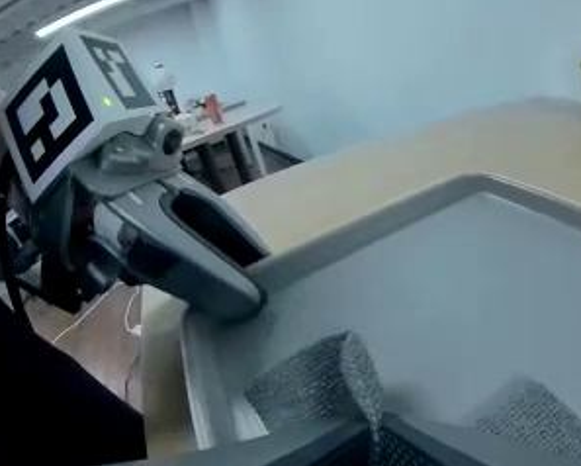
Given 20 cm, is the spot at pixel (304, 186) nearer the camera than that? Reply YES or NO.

NO

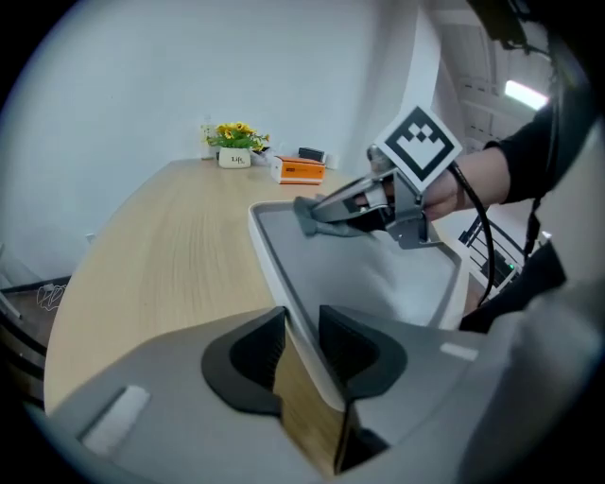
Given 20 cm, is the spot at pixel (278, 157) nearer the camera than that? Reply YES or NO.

NO

